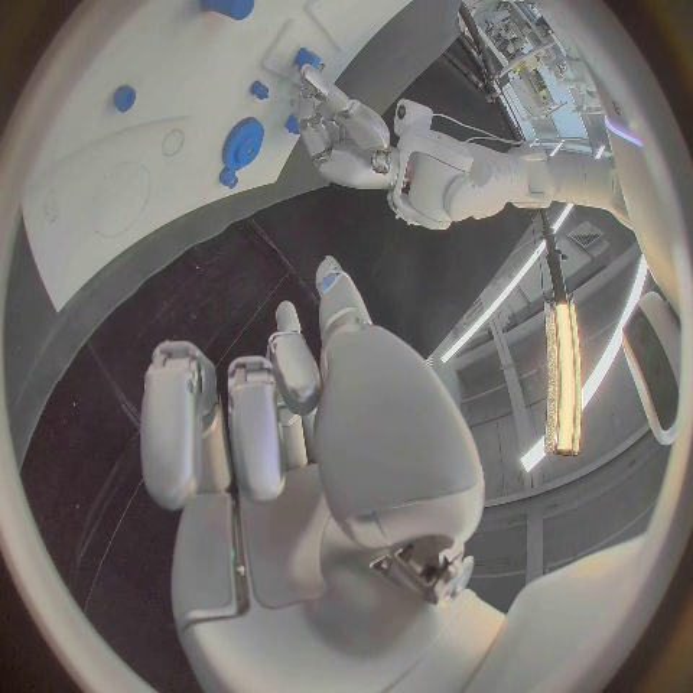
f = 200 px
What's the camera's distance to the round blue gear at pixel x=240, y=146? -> Somewhere near 17.1 cm.
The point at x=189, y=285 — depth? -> It's roughly 59.6 cm from the lens.
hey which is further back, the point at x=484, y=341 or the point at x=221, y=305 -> The point at x=484, y=341, I'd say.
